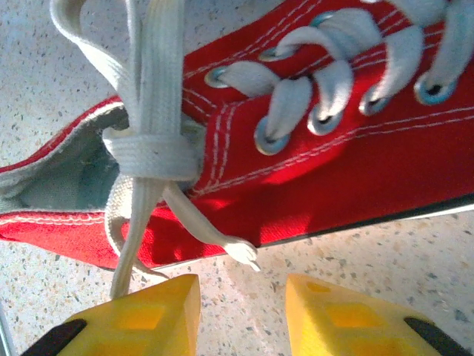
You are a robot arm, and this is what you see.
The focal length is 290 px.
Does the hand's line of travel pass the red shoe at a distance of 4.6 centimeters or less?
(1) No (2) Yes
1
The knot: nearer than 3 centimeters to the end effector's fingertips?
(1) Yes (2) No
2
